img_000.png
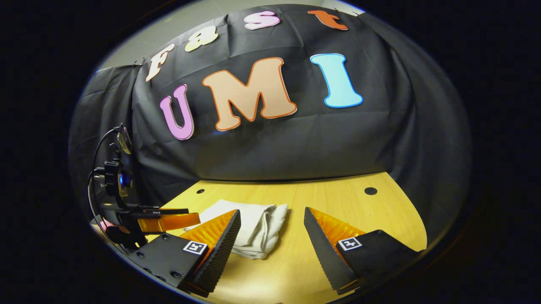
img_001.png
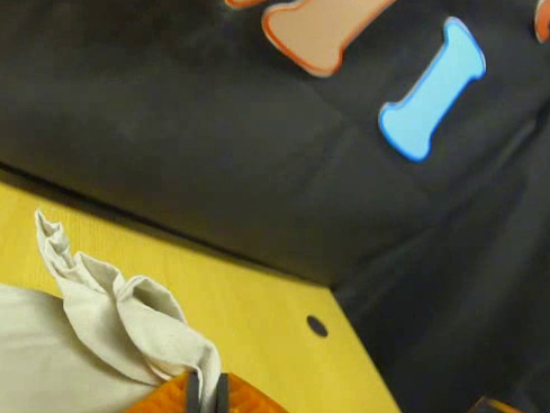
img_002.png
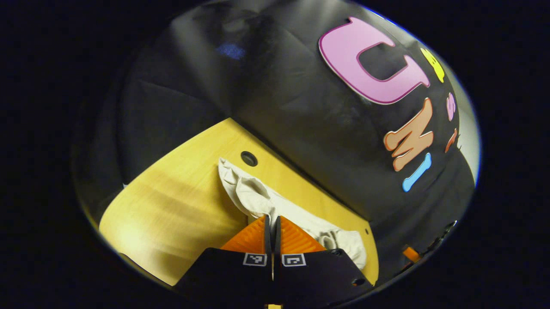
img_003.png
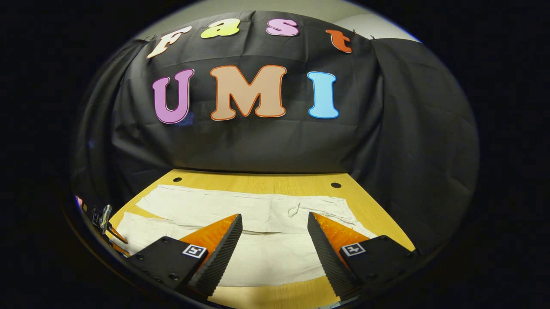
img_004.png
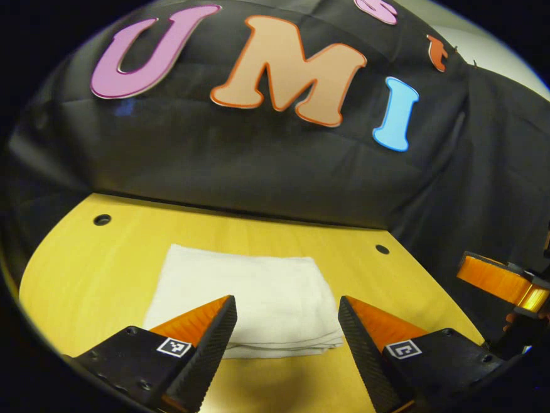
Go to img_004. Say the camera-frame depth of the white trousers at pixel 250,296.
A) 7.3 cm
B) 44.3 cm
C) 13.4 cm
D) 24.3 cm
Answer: D
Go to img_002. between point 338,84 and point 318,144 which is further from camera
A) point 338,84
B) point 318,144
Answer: B
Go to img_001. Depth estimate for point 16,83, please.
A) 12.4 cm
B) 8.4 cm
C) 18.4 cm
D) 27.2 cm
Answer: D
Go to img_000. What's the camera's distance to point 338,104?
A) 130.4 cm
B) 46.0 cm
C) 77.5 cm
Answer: B
